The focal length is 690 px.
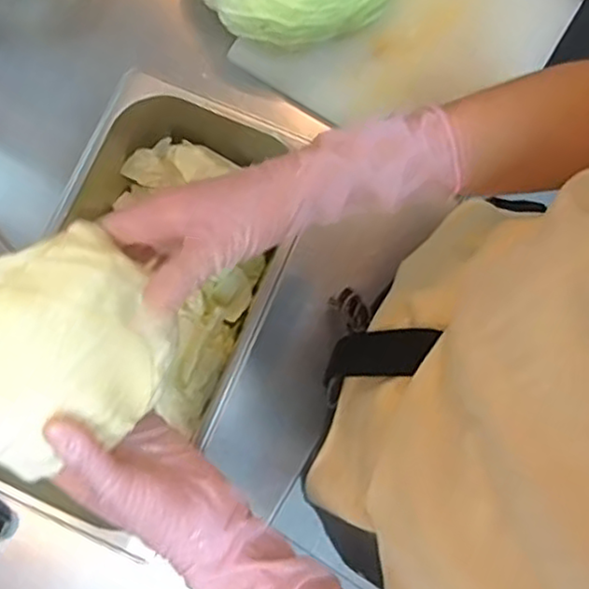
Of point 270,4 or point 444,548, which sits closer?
point 444,548

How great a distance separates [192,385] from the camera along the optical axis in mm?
533

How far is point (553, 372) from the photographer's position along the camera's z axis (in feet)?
0.971

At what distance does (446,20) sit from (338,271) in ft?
0.877

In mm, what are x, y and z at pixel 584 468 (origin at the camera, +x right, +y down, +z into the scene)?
(107, 63, 268)

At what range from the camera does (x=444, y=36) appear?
66.5cm

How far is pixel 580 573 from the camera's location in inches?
9.95

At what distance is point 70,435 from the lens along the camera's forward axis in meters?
0.367

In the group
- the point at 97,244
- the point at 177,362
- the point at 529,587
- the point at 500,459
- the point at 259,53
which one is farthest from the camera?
the point at 259,53

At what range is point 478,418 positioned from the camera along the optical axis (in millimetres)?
321

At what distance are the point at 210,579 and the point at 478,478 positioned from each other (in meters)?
0.178

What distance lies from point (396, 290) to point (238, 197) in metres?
0.173

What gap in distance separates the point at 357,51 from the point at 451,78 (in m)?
0.095

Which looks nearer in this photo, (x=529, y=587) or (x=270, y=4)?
(x=529, y=587)

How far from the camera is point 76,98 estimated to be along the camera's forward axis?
2.831 feet

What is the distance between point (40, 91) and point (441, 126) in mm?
629

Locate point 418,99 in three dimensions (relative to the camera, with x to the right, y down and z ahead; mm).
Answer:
(122, -193, 676)

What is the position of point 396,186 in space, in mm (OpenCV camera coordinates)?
(57, -62, 392)

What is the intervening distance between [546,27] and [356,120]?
0.205m

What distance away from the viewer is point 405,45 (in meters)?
0.666

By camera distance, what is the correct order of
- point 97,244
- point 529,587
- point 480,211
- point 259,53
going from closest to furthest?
point 529,587 < point 97,244 < point 480,211 < point 259,53

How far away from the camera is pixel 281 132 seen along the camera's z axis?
519mm

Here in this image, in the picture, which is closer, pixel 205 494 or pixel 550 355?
pixel 550 355
